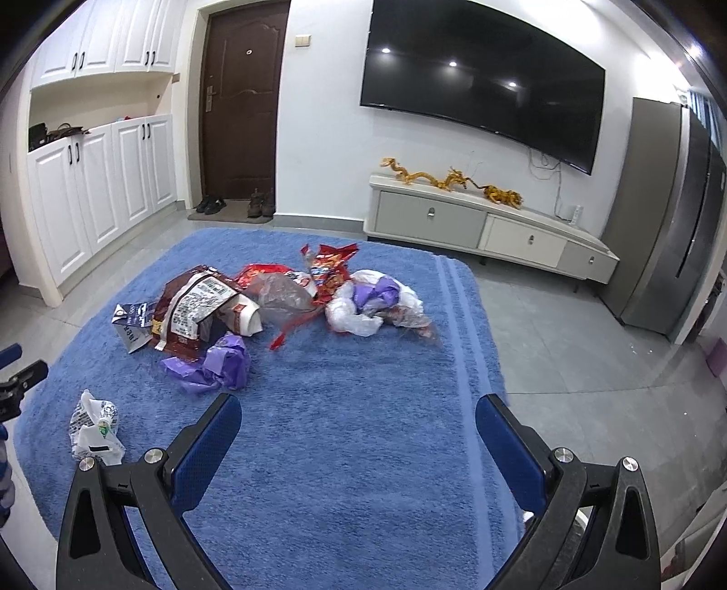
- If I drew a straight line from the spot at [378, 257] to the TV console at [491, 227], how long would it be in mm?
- Approximately 1181 millimetres.
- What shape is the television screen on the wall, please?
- A wide rectangle
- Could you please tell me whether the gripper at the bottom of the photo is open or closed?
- The gripper is open, with its two fingers spread wide apart.
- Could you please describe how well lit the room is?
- Brightly and clearly lit
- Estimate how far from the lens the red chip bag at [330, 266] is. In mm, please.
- Approximately 350 millimetres.
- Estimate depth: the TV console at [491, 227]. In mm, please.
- Approximately 1361 millimetres.
